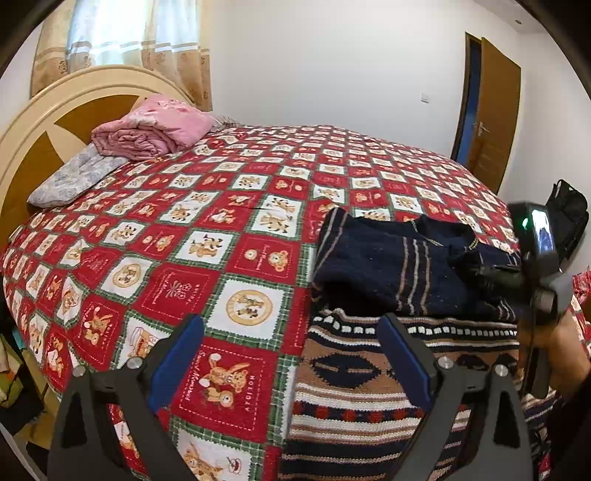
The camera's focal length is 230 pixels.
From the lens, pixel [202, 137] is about 102.1 centimeters away.
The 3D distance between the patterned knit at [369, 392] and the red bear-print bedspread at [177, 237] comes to 36.0 centimeters.
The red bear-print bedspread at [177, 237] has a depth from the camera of 35.6 centimeters.
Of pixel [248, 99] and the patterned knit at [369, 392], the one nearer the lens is the patterned knit at [369, 392].
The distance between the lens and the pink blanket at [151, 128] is 72.0 centimeters.
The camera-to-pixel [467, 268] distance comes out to 25.8 centimeters.
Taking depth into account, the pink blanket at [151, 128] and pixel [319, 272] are 94.1 centimeters apart.
